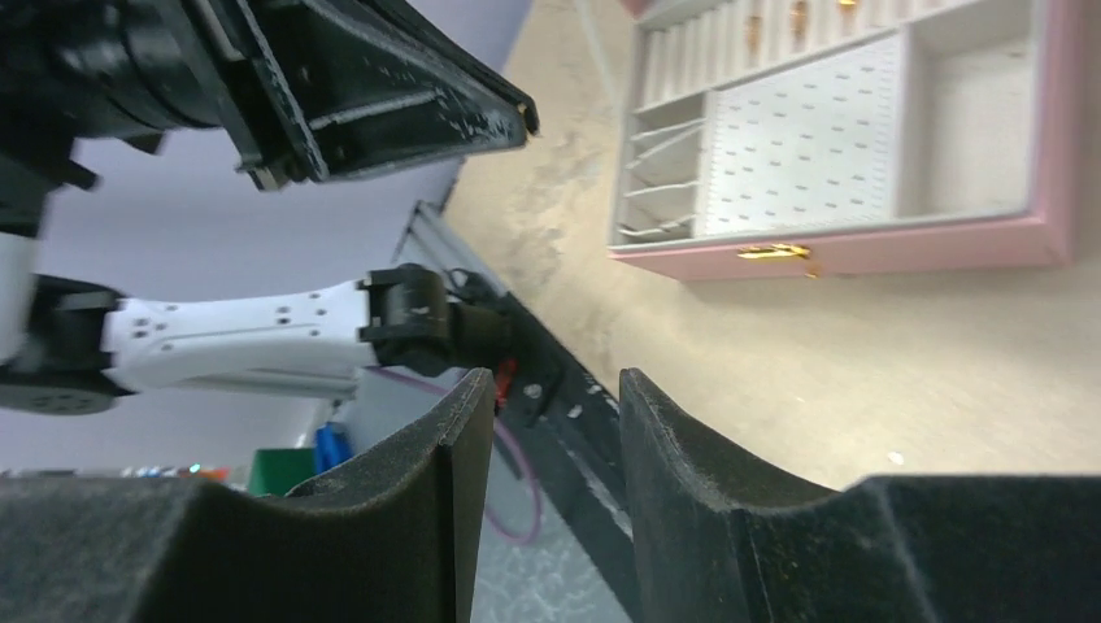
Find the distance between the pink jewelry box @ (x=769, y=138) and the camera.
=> about 31.0 centimetres
